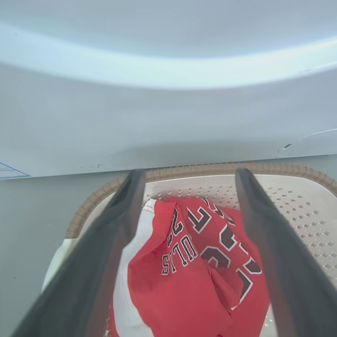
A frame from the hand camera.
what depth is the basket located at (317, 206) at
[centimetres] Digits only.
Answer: 26.0
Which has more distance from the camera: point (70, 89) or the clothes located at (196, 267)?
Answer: clothes located at (196, 267)
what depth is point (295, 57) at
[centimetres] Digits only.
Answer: 17.3
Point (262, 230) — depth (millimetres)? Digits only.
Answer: 71
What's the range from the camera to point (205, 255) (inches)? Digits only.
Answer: 11.4
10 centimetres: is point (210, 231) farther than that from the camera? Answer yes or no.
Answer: yes
